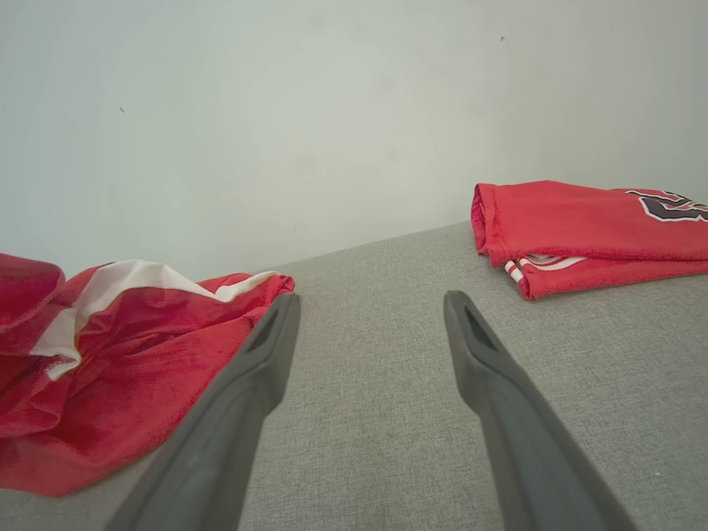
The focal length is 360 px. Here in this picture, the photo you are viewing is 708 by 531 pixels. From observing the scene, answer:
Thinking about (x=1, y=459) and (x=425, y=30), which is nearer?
(x=1, y=459)

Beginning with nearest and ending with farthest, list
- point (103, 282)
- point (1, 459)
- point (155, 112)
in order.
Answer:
point (1, 459)
point (103, 282)
point (155, 112)

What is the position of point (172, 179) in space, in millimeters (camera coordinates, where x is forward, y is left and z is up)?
(626, 296, 141)

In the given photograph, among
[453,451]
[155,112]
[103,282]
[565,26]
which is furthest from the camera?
[155,112]

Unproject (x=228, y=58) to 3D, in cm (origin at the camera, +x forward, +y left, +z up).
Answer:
(55.3, 17.9, 29.9)

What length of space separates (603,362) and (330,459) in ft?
0.585

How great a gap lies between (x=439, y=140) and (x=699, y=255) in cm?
40.1

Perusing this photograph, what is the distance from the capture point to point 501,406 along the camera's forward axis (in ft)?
0.226

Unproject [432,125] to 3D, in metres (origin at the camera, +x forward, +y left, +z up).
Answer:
(0.572, -0.125, 0.220)

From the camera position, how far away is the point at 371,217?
63.5cm

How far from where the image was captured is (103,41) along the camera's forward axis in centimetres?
55.2

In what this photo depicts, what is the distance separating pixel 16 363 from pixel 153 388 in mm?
79

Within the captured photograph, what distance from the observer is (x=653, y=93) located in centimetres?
52.9

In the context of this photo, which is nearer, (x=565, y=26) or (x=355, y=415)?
(x=355, y=415)

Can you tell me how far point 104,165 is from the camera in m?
0.623

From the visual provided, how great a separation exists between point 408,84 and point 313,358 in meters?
0.454

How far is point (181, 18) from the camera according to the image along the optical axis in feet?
1.759

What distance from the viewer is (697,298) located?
23.1cm

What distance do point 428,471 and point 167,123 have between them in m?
0.619

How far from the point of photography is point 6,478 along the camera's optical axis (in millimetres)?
209

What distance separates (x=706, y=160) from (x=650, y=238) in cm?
48.7

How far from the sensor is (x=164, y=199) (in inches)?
25.19

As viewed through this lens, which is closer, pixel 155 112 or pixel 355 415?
pixel 355 415
